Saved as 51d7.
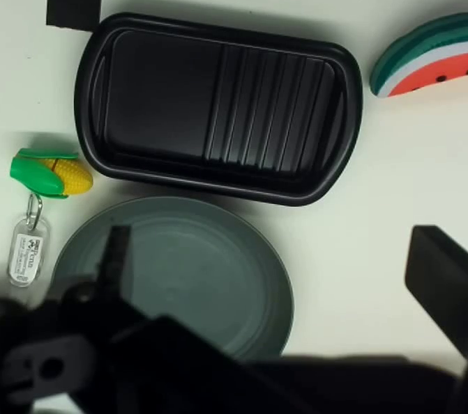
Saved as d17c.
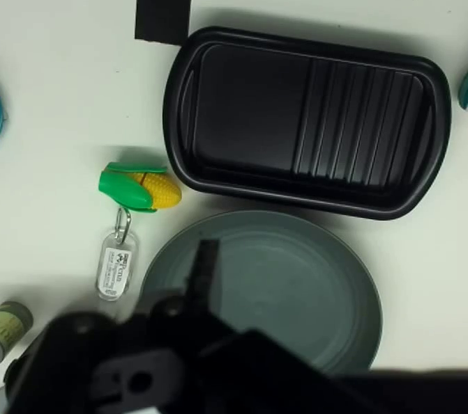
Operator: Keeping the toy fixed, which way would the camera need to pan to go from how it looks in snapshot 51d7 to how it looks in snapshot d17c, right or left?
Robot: left
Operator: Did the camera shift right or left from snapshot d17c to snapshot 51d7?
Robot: right
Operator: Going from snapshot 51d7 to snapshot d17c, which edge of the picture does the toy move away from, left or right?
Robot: left
